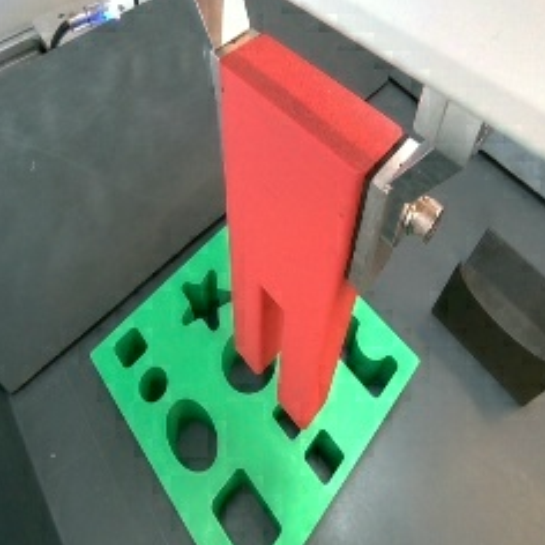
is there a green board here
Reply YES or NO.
YES.
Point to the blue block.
Not in the image.
